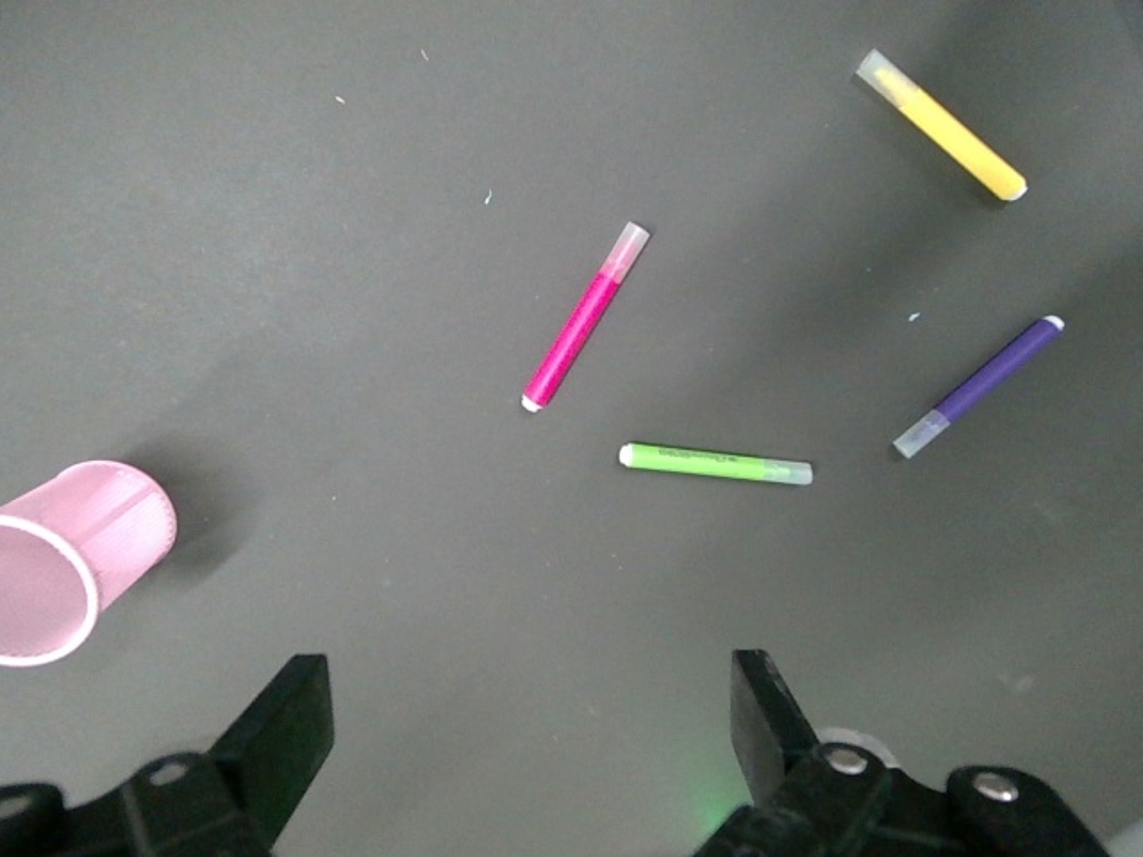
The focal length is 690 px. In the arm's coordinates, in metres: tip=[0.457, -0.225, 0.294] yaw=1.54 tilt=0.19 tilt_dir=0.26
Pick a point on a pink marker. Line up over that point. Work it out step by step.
Pink marker: pixel (583, 318)
Where the gripper would land: (535, 410)
Gap right in the picture ≈ 0.032 m
Gap up in the picture ≈ 0.059 m
Picture right, in the arm's axes = (cos(yaw), sin(yaw)) = (cos(1.54), sin(1.54)) = (0.031, 1.000)
Picture up, in the arm's axes = (-sin(yaw), cos(yaw)) = (-1.000, 0.031)
Move = gap right × picture right + gap up × picture up = 0.032 × (0.031, 1.000) + 0.059 × (-1.000, 0.031) = (-0.058, 0.034) m
Target = tip + move = (0.457, -0.225) + (-0.058, 0.034) = (0.399, -0.191) m
Length of the move = √((-0.058)² + 0.034²) = 0.067 m
Lined up before moving (within 0.02 m)? 0.067 ≥ 0.02, so no
